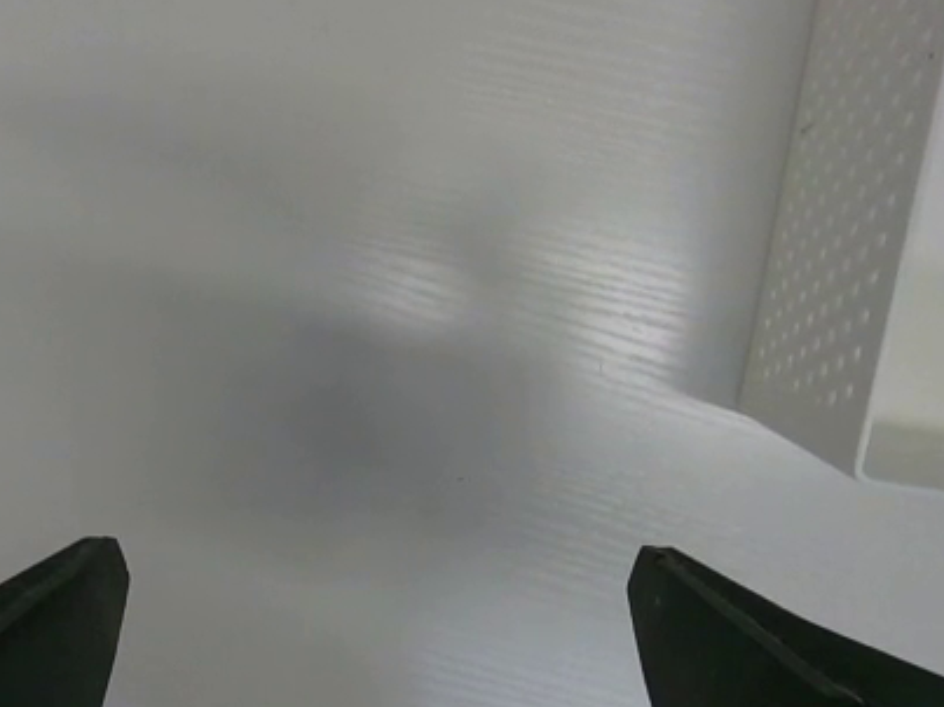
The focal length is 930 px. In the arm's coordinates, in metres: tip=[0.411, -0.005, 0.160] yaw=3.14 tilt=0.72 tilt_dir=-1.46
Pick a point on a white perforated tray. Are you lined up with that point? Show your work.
White perforated tray: pixel (935, 349)
Spot straight below the gripper: (425, 426)
Offset right in the picture: about 0.166 m
Offset up in the picture: about 0.026 m
Picture right, in the arm's axes = (cos(yaw), sin(yaw)) = (cos(3.14), sin(3.14)) = (-1.000, 0.002)
Picture up, in the arm's axes = (-sin(yaw), cos(yaw)) = (-0.002, -1.000)
Move = offset right * picture right + offset up * picture up = 0.166 * (-1.000, 0.002) + 0.026 * (-0.002, -1.000) = (-0.166, -0.026) m
New position = tip + move = (0.411, -0.005) + (-0.166, -0.026) = (0.245, -0.031) m
Distance to move = sqrt((-0.166)^2 + (-0.026)^2) = 0.168 m
Lined up (within 0.02 m)? 0.168 >= 0.02, so no
